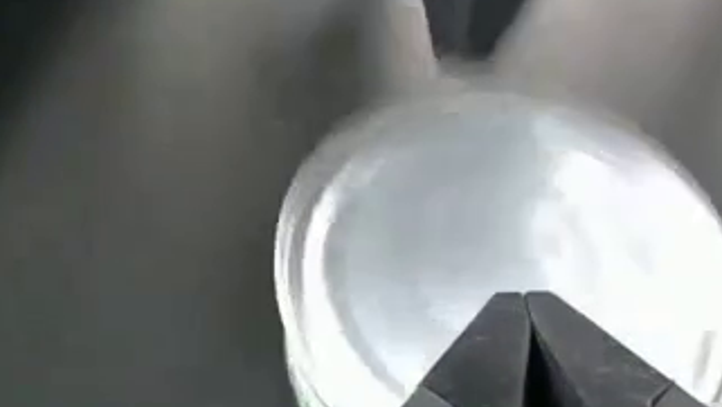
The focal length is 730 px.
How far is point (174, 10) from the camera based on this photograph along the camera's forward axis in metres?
0.23

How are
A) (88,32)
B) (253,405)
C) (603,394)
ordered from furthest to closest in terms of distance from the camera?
(88,32)
(253,405)
(603,394)

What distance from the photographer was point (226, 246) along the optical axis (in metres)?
0.18

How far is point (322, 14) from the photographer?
0.760 ft

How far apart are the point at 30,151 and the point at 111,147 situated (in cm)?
1.8

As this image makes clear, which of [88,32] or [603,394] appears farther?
[88,32]

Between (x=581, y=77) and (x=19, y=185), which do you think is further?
(x=581, y=77)

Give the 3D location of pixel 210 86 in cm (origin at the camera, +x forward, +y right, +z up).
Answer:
(20.9, -4.1, 3.2)

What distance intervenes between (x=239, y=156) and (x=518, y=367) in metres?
0.13

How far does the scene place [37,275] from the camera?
17.0 cm

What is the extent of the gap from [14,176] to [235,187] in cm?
5.1

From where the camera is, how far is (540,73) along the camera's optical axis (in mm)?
221

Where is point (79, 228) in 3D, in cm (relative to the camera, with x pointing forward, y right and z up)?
(17.8, -6.4, -0.6)

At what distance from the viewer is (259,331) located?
163 mm

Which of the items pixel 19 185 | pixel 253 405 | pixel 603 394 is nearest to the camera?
pixel 603 394

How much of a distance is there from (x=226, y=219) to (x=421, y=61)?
79 millimetres

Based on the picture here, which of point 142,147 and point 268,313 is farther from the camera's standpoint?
point 142,147

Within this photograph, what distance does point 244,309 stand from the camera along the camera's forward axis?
0.547ft

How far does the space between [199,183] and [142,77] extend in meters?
0.04

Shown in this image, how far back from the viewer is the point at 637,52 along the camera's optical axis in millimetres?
230

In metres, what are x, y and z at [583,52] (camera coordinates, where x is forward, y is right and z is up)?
(0.228, 0.072, 0.049)

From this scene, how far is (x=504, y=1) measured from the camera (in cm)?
16.1

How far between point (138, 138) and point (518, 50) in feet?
0.38
